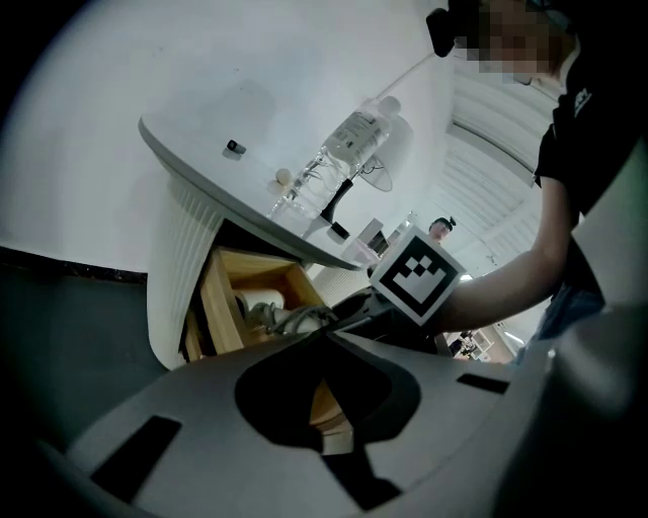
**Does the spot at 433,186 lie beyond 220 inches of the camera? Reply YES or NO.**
NO

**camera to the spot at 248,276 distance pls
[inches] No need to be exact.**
12 inches

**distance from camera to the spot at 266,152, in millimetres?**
525 millimetres

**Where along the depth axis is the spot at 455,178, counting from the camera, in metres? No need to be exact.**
1.80 metres

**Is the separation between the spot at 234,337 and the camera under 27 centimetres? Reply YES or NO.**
YES

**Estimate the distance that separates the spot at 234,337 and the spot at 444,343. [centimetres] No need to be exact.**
26 centimetres

